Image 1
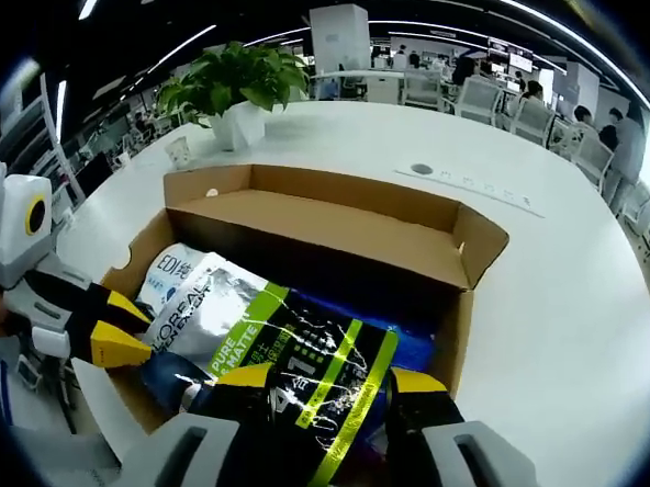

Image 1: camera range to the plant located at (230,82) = 39.7 cm
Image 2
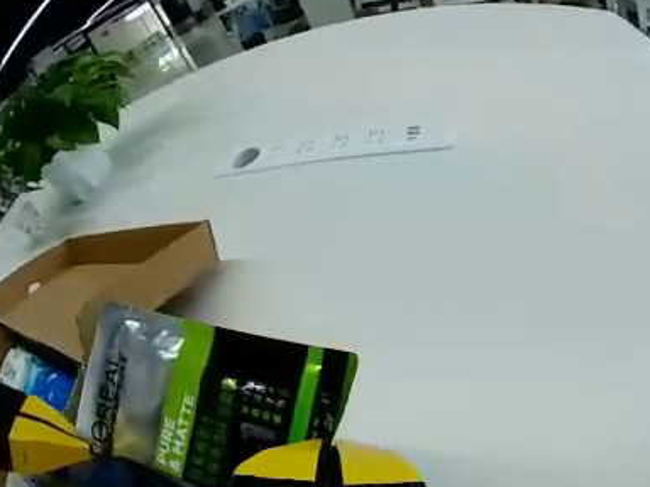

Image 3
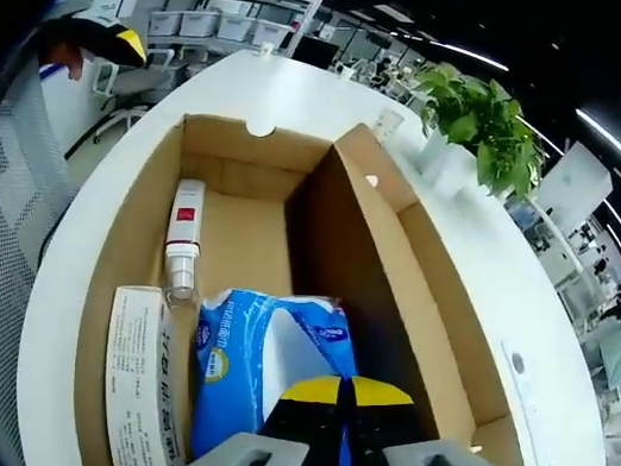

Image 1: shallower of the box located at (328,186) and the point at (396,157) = the box located at (328,186)
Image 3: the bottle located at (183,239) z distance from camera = 17.6 cm
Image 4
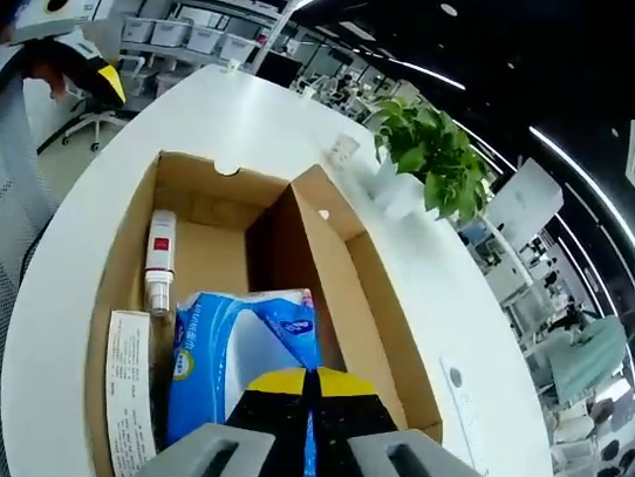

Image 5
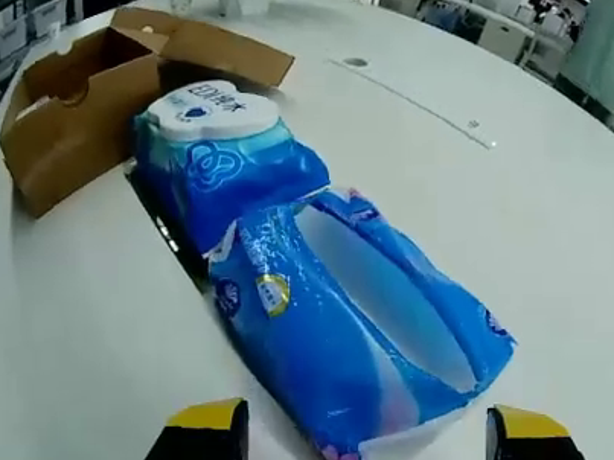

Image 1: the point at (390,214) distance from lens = 26.6 cm
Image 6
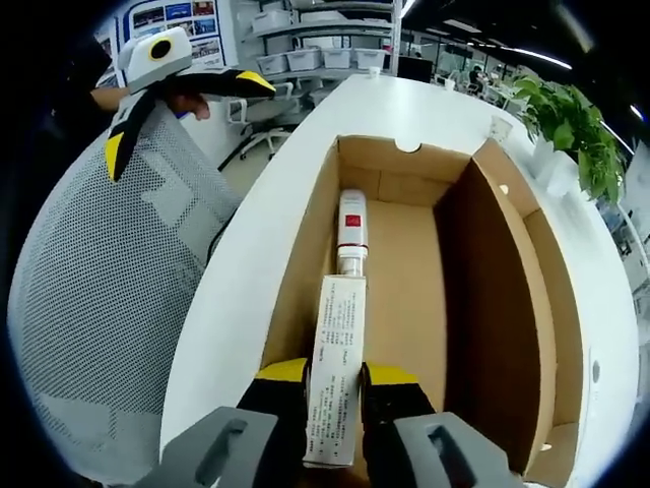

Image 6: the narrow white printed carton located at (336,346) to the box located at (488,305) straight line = 12.6 cm
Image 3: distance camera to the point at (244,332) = 12.0 cm
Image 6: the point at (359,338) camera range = 11.2 cm
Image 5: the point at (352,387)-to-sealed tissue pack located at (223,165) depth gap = 6.0 cm
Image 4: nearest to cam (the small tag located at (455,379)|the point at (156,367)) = the point at (156,367)
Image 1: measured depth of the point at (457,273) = 12.7 cm
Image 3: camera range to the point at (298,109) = 55.4 cm
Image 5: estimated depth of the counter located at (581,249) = 22.8 cm
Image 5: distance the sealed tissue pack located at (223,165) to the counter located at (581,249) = 31.6 cm
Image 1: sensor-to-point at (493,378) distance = 13.5 cm
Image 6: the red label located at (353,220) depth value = 20.5 cm
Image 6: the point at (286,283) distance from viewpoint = 11.2 cm
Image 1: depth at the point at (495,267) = 21.7 cm
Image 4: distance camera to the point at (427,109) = 45.9 cm
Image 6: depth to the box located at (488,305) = 13.9 cm
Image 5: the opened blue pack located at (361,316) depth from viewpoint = 11.5 cm
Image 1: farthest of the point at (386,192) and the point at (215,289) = the point at (386,192)
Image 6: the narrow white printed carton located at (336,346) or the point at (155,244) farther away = the point at (155,244)
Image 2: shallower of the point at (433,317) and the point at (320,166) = the point at (433,317)
